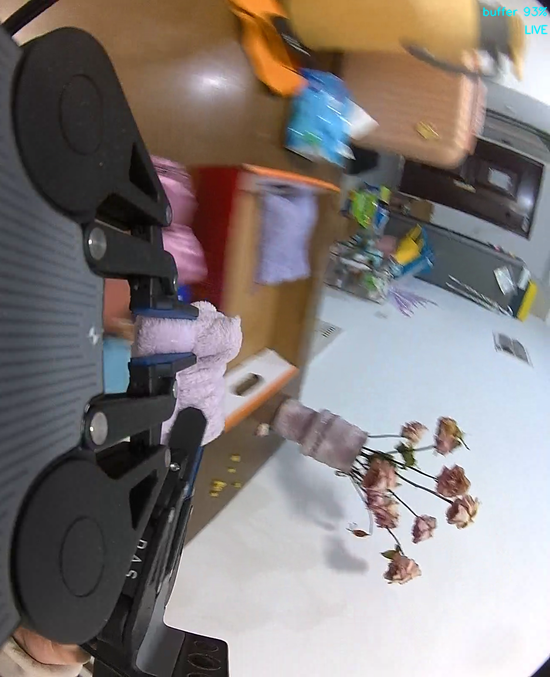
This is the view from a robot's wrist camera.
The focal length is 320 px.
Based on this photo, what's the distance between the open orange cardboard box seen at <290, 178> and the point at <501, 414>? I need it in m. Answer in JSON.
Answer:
{"result_m": 1.536}
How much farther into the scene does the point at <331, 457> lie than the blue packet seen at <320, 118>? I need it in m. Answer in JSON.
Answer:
{"result_m": 0.375}
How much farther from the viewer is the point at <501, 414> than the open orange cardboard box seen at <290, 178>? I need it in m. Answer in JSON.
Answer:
{"result_m": 0.890}
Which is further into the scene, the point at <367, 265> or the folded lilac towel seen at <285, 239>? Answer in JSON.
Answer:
{"result": "point at <367, 265>"}
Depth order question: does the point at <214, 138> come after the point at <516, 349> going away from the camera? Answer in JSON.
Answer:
{"result": false}
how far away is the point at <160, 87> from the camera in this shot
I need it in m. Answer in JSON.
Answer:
{"result_m": 0.205}
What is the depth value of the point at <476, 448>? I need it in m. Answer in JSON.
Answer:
{"result_m": 1.026}
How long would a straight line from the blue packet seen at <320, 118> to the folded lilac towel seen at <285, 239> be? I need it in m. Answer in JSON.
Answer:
{"result_m": 0.185}
